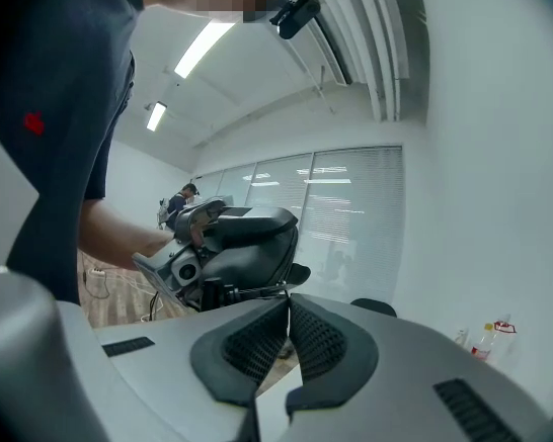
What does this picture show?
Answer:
A low wide-angle view across a pale table shows dark gripper fingers, a person in dark clothing on the left beside a grey and black device, and a white room with blinds over the windows.
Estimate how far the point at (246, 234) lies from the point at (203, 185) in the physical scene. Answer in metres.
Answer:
4.23 metres
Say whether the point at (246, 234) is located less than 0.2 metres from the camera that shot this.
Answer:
yes
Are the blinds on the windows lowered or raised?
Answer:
The blinds are lowered.
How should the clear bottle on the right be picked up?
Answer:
Grip it gently around its body
